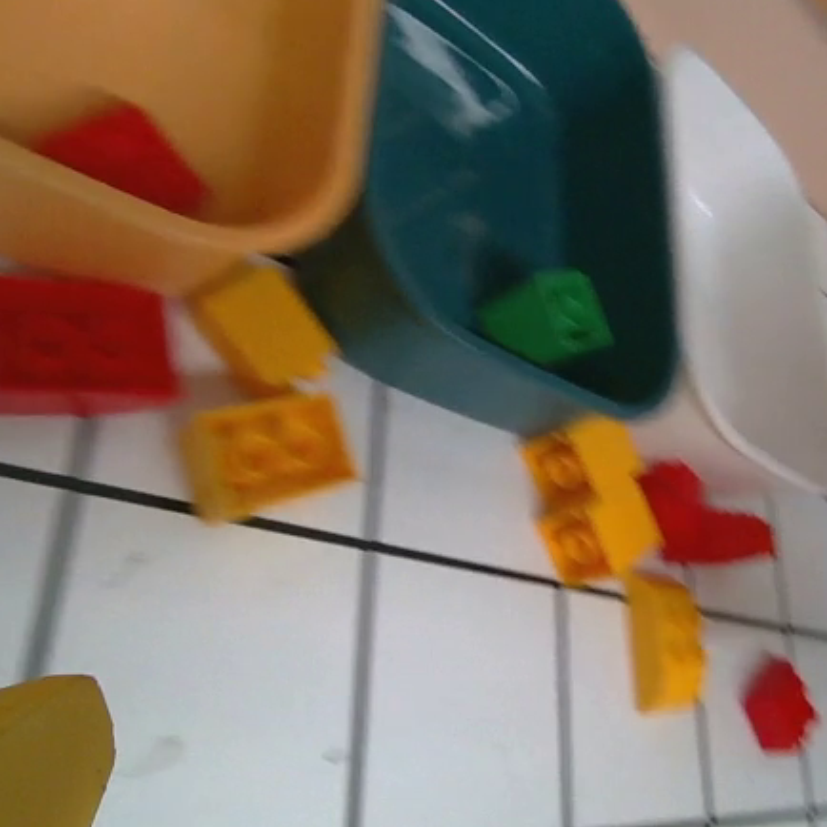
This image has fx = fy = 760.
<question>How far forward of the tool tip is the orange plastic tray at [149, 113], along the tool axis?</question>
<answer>20.8 centimeters</answer>
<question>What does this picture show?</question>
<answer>It shows red, yellow and green toy bricks in and around orange, teal and white containers on a white surface with dark grid lines.</answer>
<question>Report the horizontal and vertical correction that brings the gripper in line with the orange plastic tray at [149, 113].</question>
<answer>left 11.1 centimeters; up 5.9 centimeters</answer>
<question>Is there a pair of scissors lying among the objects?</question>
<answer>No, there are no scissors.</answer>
